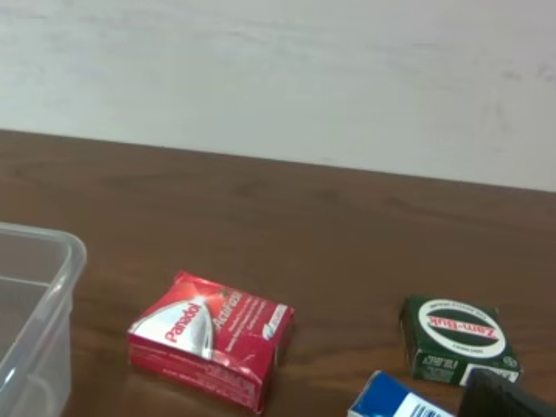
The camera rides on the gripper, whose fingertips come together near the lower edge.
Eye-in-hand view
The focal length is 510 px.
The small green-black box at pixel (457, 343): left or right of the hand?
right
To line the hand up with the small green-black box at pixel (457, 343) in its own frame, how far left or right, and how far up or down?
right 15.7 centimeters, down 13.2 centimeters
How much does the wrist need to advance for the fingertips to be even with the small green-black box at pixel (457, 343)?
approx. 18.8 centimeters
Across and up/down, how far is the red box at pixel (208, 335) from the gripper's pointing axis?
left 0.2 centimeters, down 11.4 centimeters
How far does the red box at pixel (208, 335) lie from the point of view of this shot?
approx. 30.0 centimeters
